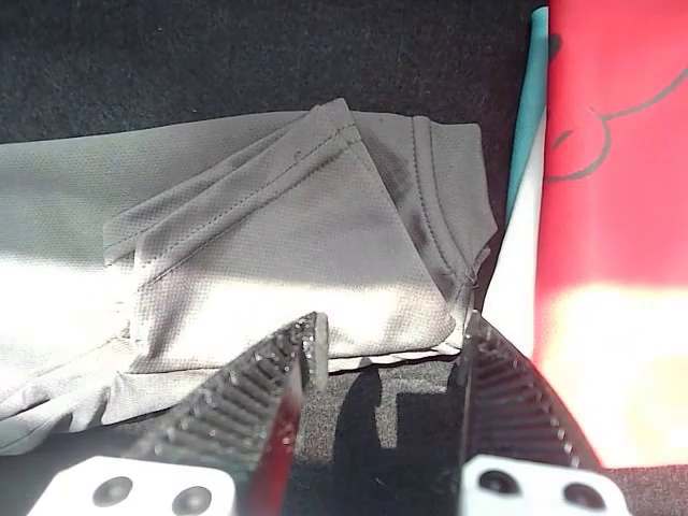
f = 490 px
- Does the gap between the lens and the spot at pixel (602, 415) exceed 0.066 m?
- yes
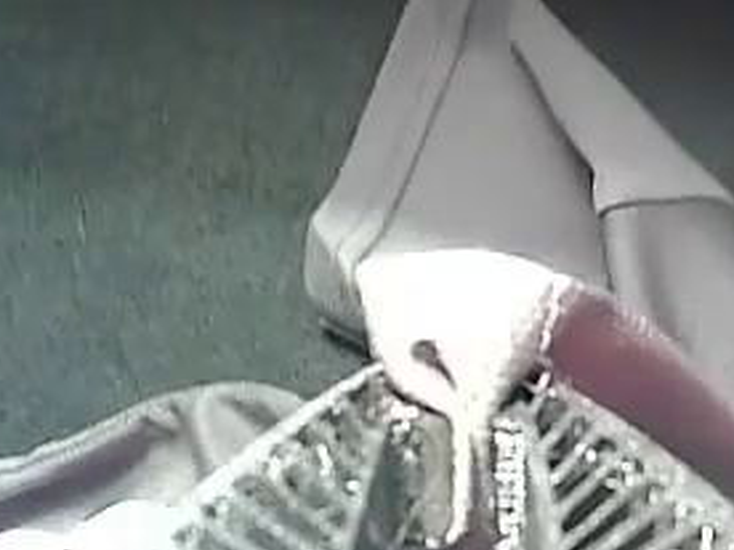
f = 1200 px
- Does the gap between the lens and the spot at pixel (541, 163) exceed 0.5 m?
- no
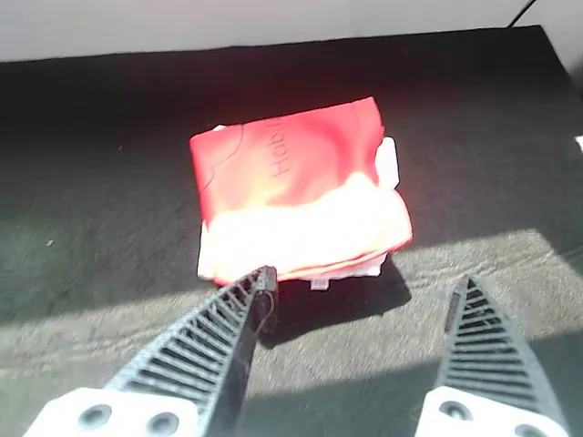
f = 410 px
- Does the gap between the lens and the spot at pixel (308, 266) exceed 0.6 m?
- no
